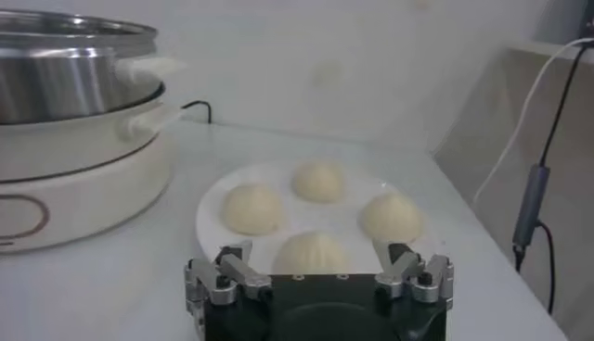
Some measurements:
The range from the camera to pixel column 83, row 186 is 32.5 cm.
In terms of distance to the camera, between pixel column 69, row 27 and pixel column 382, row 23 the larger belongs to pixel column 382, row 23.
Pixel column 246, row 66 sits 66.9 cm from the camera.
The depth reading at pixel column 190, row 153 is 59.0 cm.
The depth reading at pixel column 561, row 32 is 60.2 cm.
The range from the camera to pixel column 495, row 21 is 60.1 cm.
